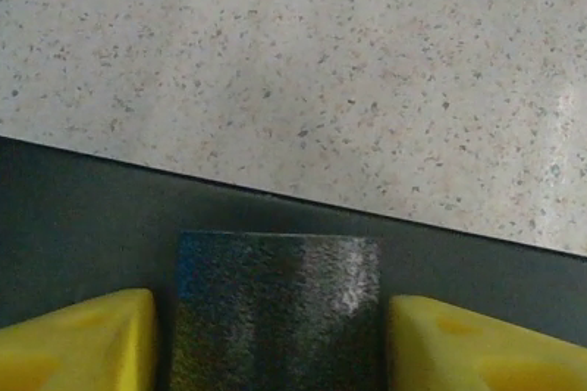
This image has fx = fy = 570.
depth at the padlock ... 8 cm.
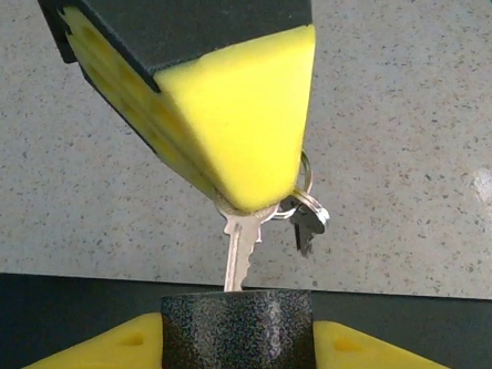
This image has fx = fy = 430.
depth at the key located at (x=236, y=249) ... 10 cm.
